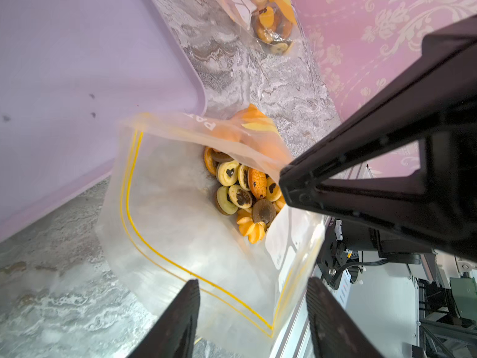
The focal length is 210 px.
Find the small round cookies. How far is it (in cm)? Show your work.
Location: (240, 194)
Edges: (228, 190), (252, 204)
Size in pixels = sqrt((252 - 228)^2 + (204 - 190)^2) = 28 px
True size: about 3.0 cm
Distance = focal length * true size / size in pixels = 210 * 3.0 / 28 = 22.5 cm
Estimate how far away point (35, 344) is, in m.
0.12
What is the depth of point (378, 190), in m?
0.09
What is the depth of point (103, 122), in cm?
16.8
